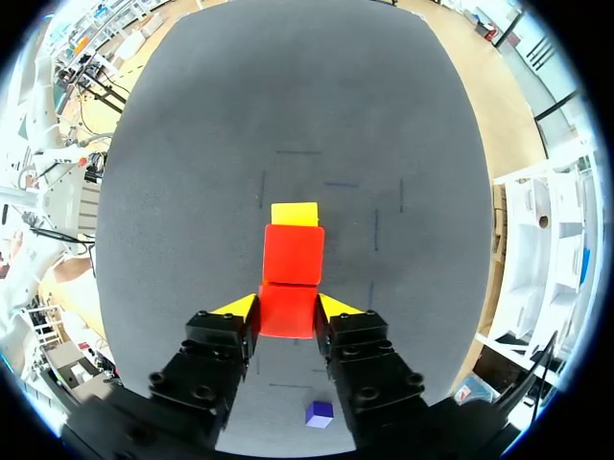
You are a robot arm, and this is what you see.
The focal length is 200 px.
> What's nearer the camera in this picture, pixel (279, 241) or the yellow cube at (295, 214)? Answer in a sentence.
Of pixel (279, 241) and the yellow cube at (295, 214), the camera is closer to pixel (279, 241).
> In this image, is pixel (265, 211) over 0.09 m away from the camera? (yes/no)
yes
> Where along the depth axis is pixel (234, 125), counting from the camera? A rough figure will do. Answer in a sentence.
Pixel (234, 125) lies at roughly 0.23 m from the camera.
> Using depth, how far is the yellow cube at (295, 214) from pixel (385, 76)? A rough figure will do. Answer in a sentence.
In the real scene, the yellow cube at (295, 214) and pixel (385, 76) are separated by 0.27 m, point to point.
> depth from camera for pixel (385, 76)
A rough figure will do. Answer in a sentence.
The depth of pixel (385, 76) is 0.22 m.
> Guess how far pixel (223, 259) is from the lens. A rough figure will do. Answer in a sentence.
The z-distance from the camera to pixel (223, 259) is 0.22 m.
